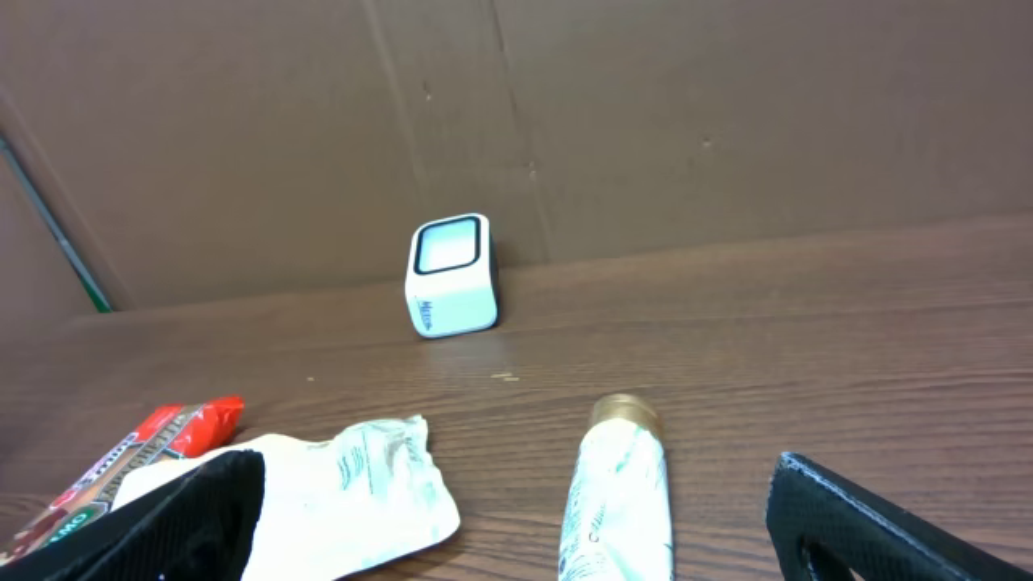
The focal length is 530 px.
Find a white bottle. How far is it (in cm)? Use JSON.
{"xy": [615, 539], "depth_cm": 24.0}
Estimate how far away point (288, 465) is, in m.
0.364
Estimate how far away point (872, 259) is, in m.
0.491
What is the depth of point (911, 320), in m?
0.399
